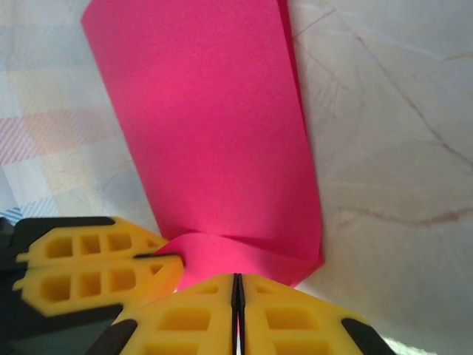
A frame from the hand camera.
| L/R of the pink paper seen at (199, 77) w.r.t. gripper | left |
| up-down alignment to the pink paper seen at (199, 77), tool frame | up by 6.0 centimetres |
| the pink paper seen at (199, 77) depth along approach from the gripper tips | 3.1 centimetres |
